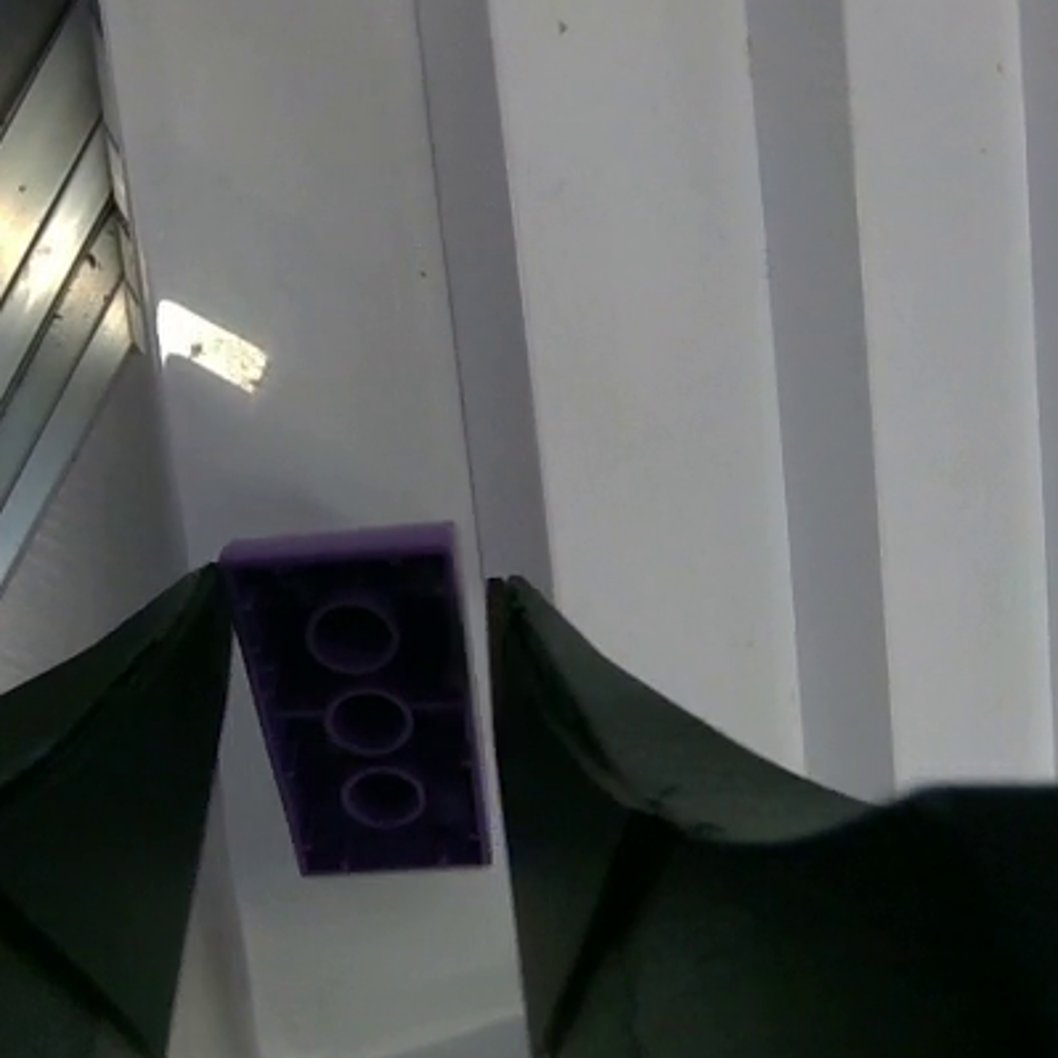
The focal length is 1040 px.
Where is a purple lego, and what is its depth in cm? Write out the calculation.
Pixel: (351, 632)
Endpoints: (260, 714), (468, 690)
Apparent size = sqrt((468 - 260)^2 + (714 - 690)^2) = 209 px
Physical size: about 3.0 cm
Distance from the camera = focal length * physical size / apparent size = 1040 * 3.0 / 209 = 14.9 cm
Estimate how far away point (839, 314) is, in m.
0.250
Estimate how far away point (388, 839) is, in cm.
16.1
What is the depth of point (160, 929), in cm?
11.1
